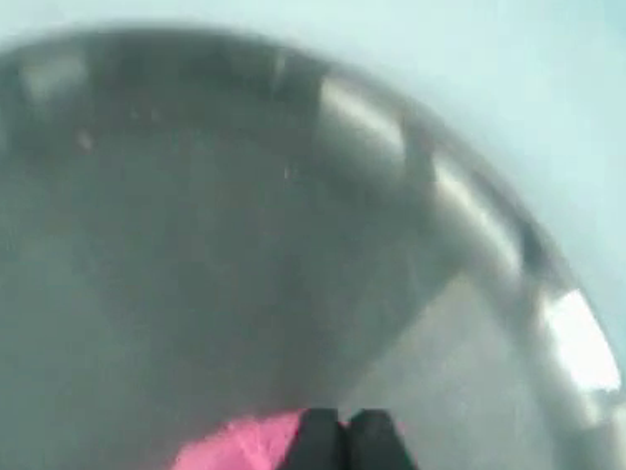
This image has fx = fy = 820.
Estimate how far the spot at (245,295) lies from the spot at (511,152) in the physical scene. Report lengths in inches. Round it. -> roughly 5 in
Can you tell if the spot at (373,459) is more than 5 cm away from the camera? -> yes
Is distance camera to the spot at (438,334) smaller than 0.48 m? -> yes
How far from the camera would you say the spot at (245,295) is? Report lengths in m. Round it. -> roughly 0.23 m
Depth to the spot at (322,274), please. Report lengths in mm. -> roughly 248 mm
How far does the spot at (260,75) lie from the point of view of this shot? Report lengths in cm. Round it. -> roughly 25 cm
